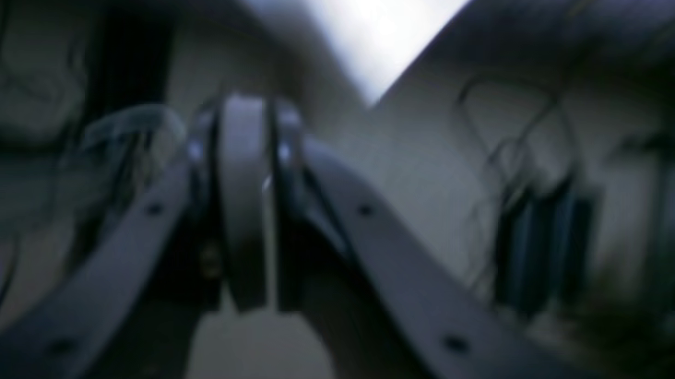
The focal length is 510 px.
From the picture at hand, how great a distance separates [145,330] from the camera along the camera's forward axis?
0.068 m

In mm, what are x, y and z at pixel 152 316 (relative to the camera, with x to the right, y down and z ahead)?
(-26, 18, 70)

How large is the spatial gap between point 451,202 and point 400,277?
860 millimetres

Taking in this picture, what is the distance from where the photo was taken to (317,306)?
0.309ft

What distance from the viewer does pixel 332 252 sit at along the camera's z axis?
8.2 cm

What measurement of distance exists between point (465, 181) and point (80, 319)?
0.884 metres

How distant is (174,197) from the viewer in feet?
0.275

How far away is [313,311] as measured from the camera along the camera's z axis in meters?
0.097

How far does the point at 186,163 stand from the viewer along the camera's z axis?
92mm

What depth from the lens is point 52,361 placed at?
5.2cm

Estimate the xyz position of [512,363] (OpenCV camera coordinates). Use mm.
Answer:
(19, 19, 59)

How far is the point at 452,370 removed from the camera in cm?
5.7

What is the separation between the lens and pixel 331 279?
0.085 metres

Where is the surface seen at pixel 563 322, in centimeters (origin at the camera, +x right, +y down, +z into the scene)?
(42.1, 25.0, 104.0)
